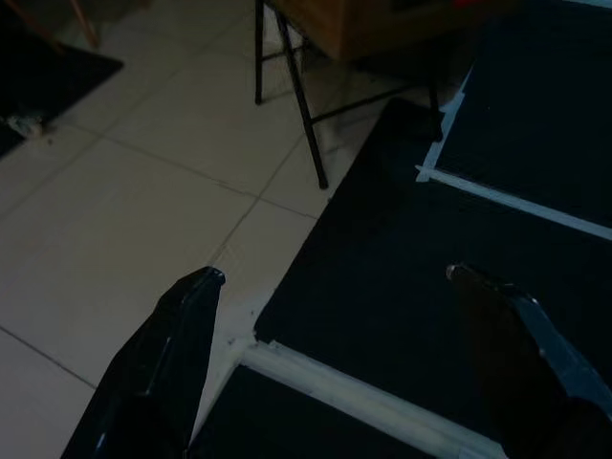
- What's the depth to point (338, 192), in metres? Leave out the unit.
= 1.033
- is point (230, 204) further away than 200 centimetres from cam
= Nope
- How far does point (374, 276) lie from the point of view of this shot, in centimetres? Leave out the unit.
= 89.0
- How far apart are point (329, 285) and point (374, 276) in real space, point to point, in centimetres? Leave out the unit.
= 10.5
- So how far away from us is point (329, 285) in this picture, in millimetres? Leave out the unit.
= 881
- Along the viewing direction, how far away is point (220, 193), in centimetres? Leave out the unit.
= 105.5
